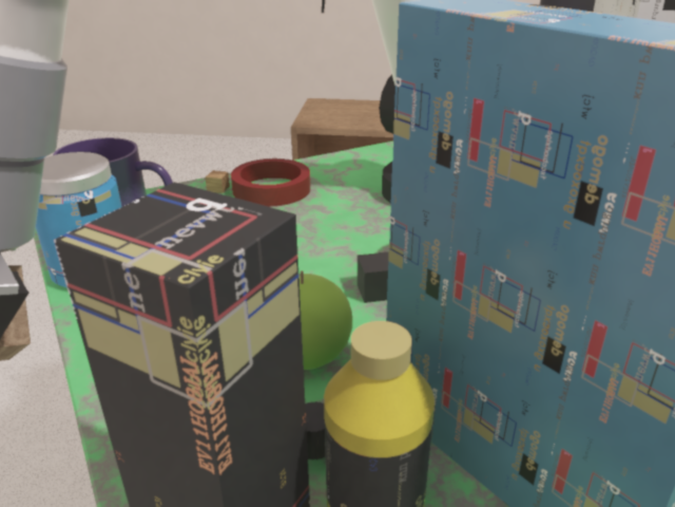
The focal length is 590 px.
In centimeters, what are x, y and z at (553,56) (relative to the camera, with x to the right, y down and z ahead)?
(8.8, -8.0, 23.7)

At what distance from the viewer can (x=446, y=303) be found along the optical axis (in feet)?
1.112

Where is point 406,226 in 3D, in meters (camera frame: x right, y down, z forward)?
(0.040, -0.016, 0.345)

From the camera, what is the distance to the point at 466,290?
322 mm

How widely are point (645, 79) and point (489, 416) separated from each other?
0.205 metres

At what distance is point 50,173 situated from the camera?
518 millimetres

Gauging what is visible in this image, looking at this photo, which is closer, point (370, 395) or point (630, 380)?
point (630, 380)

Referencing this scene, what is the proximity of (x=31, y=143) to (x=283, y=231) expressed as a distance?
0.167m

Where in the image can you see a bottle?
(378,423)

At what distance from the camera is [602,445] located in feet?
0.921

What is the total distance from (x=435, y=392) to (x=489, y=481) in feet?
0.203

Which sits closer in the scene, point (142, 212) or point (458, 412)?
point (142, 212)

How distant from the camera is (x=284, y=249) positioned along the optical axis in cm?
25.6

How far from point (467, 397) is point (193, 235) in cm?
19.8

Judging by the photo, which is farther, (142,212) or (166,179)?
(166,179)

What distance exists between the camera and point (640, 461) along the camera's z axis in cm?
26.6

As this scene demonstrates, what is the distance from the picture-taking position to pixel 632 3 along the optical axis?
0.395m

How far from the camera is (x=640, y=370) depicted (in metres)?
0.251
